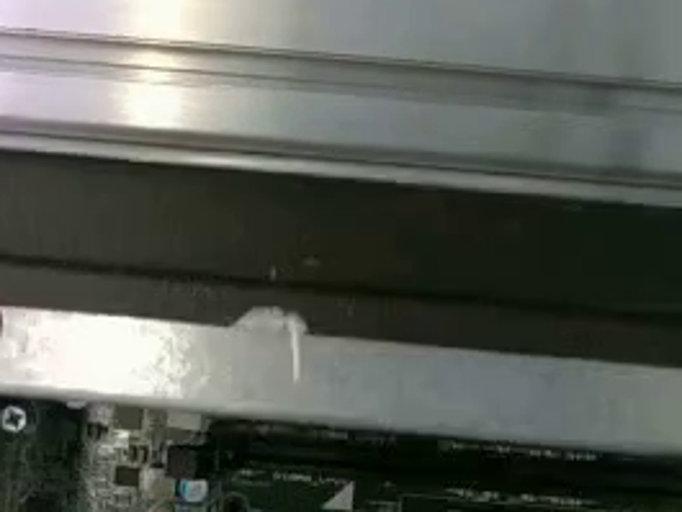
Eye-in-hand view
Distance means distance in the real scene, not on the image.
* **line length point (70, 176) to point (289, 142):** 18 cm
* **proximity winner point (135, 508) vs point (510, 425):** point (510, 425)
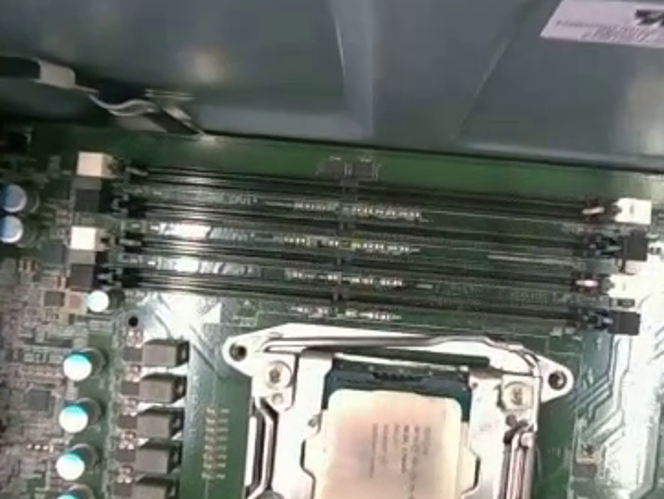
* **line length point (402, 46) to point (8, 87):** 11 cm
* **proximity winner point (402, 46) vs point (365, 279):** point (402, 46)
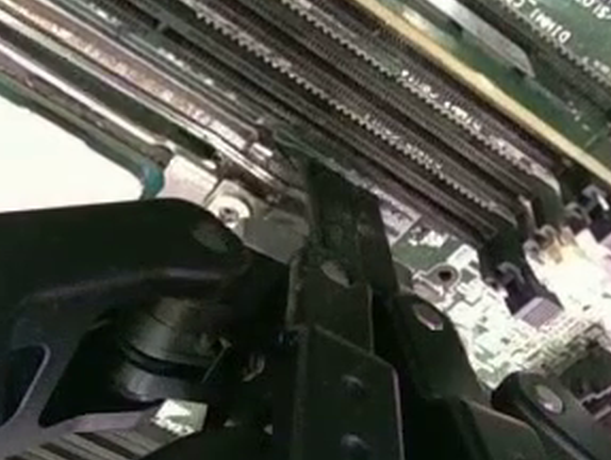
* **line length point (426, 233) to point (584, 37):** 5 cm
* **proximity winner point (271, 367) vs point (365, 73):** point (271, 367)
